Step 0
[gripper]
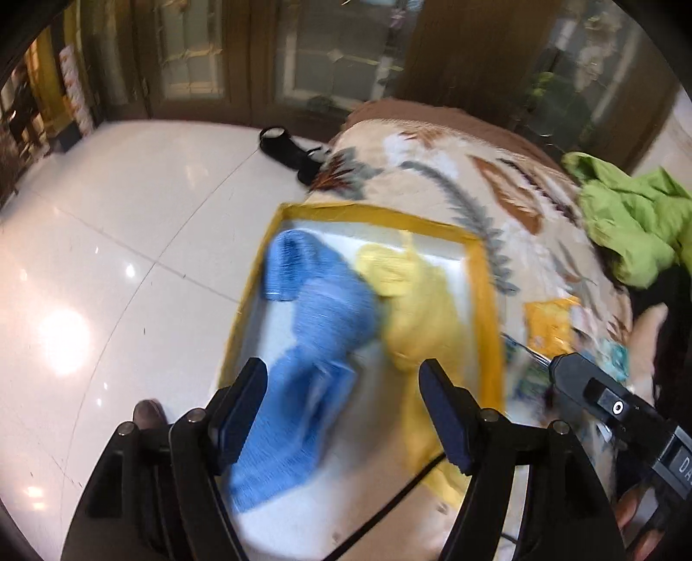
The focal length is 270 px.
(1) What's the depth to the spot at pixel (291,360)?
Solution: 16.5 cm
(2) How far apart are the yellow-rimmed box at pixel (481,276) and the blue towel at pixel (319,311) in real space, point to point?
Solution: 14.6 cm
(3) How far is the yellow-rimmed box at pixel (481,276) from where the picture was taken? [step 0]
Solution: 21.2 cm
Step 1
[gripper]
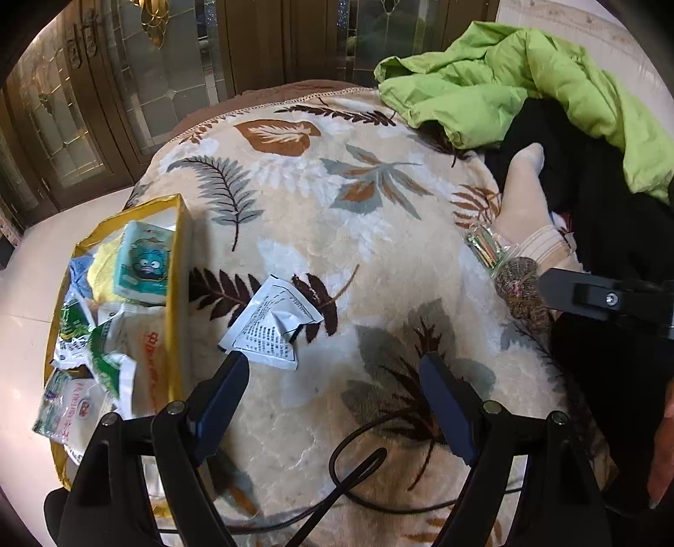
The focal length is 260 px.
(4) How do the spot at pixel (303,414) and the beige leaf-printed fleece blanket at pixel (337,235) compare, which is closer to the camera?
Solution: the spot at pixel (303,414)
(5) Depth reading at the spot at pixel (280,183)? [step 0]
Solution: 87.5 cm
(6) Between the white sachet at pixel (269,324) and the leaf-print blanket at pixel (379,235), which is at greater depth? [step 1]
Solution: the leaf-print blanket
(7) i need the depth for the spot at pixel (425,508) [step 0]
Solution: 14.9 cm
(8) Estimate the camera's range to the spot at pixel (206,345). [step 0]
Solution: 58.5 cm
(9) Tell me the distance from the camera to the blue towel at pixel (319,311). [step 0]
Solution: 16.1 cm
